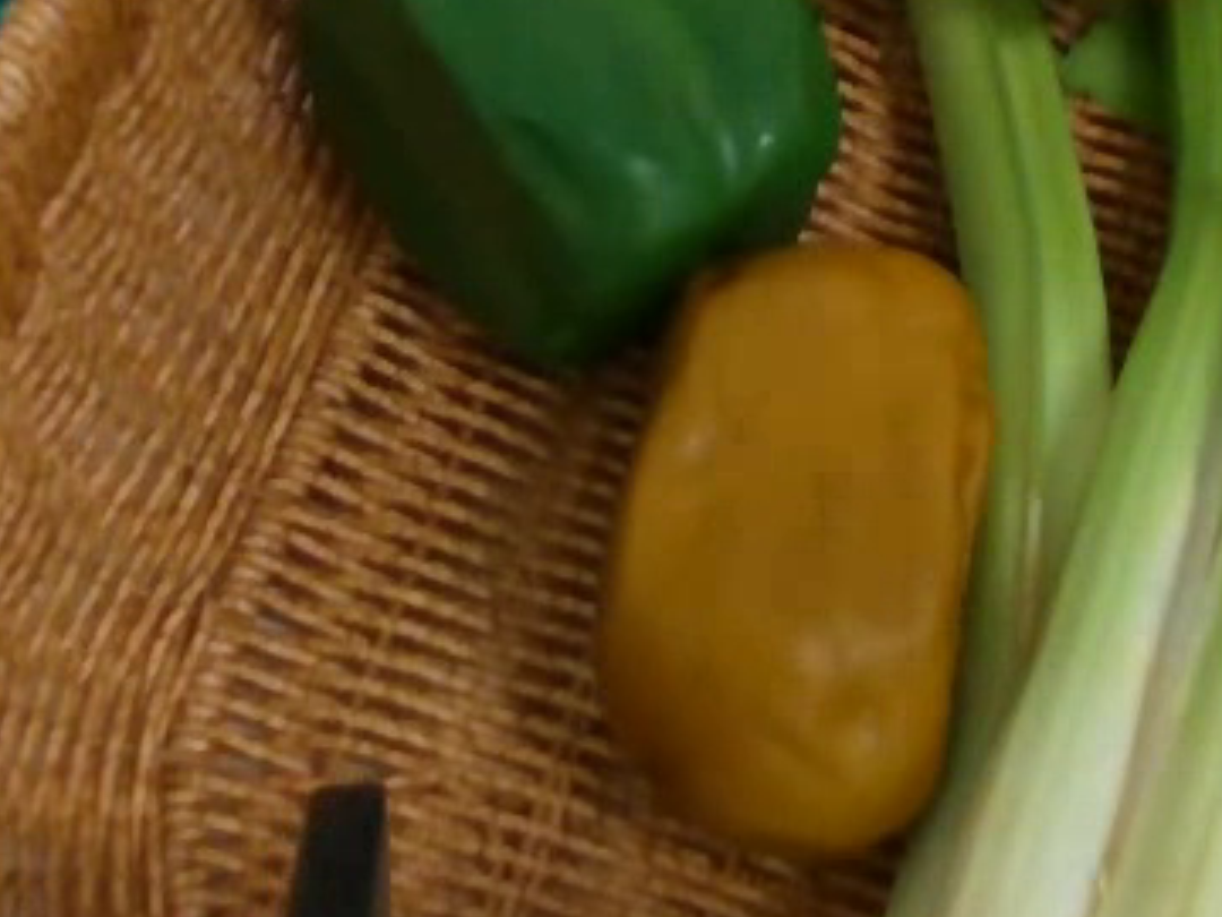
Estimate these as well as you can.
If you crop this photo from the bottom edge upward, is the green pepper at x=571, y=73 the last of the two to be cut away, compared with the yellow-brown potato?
yes
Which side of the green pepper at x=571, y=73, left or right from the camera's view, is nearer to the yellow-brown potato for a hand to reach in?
right
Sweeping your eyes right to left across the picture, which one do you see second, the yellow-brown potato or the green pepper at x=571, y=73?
the green pepper
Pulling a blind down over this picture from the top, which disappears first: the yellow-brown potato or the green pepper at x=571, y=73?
the green pepper
